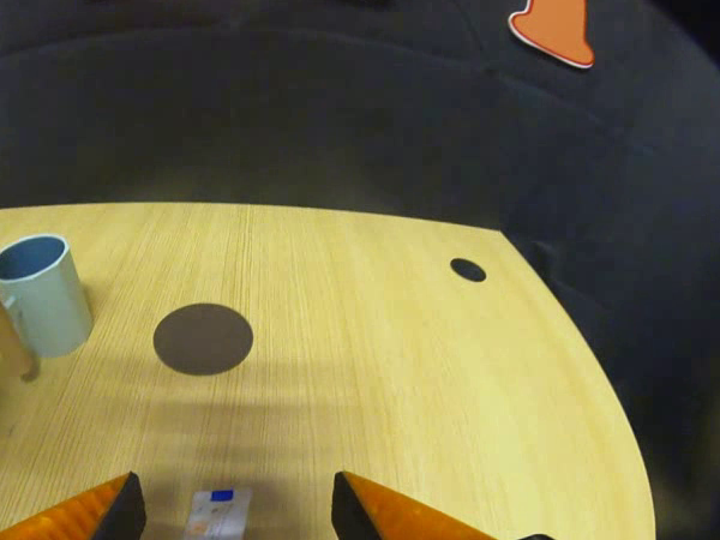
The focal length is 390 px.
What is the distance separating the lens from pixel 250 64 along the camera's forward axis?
42.0 cm

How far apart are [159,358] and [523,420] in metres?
0.36

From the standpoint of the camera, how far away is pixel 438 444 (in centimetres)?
29.1

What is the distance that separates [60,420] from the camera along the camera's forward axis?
0.703 feet

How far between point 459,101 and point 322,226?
0.981 ft

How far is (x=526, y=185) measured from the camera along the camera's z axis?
61.2 cm

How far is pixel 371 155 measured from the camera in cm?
54.9

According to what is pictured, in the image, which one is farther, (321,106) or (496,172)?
(496,172)

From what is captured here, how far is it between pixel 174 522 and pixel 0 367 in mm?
243

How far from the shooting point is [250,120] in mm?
480

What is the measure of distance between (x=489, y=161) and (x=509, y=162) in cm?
3.9

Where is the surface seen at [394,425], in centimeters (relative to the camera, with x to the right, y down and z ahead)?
(3.6, 14.2, 29.9)

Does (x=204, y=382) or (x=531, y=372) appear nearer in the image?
(x=204, y=382)

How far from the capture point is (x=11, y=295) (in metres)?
0.21

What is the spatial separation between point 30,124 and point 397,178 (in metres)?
0.57

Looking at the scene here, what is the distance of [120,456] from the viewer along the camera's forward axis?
8.21 inches

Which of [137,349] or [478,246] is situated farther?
[478,246]

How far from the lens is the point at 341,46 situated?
1.384 ft

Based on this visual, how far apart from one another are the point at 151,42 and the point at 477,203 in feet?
1.81

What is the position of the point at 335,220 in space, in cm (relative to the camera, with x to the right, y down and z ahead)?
(-3.5, -8.6, 58.8)

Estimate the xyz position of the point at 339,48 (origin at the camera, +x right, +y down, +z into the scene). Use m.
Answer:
(0.002, -0.321, 0.424)

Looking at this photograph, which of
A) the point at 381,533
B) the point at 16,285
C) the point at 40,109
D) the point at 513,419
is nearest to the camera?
the point at 381,533

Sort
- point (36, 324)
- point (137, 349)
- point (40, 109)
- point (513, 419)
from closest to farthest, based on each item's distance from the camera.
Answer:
point (36, 324) → point (137, 349) → point (513, 419) → point (40, 109)
